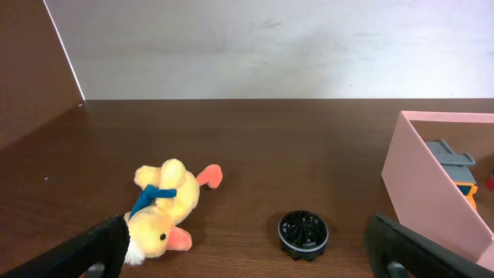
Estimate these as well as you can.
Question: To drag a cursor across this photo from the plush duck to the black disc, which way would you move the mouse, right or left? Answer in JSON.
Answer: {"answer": "right"}

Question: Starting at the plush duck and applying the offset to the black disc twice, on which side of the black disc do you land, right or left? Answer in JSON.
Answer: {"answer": "right"}

